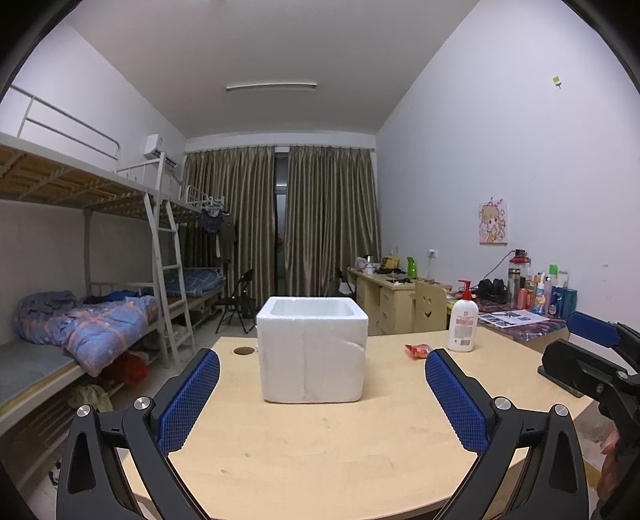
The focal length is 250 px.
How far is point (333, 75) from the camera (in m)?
2.194
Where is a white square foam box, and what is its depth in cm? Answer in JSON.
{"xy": [311, 347], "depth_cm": 37.6}
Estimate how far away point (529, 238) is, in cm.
103.7
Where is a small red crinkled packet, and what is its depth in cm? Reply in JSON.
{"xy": [417, 352], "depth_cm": 55.8}
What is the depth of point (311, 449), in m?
0.277
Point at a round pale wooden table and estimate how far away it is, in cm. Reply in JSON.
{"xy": [320, 452], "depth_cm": 27.1}
